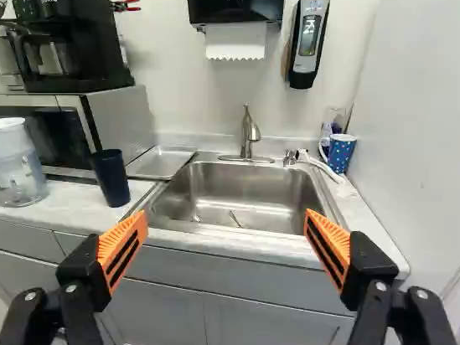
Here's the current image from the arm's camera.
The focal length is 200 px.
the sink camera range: 93.8 centimetres
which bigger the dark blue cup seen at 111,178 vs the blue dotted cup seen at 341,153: the dark blue cup
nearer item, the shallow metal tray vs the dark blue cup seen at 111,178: the dark blue cup
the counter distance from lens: 58.5 centimetres
